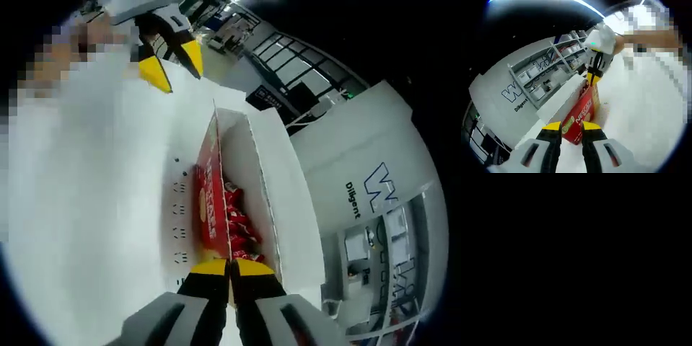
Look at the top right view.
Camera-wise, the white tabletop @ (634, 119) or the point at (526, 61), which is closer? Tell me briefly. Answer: The white tabletop @ (634, 119), by the look of it.
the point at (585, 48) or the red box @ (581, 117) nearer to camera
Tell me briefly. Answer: That would be the red box @ (581, 117).
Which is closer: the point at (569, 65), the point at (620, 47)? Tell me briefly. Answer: That would be the point at (620, 47).
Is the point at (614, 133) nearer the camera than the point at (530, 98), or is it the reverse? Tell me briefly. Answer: Should be the point at (614, 133).
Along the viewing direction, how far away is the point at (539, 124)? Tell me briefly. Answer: It's 56.7cm away.
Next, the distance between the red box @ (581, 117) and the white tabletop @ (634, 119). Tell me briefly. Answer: Somewhere around 19.3cm.
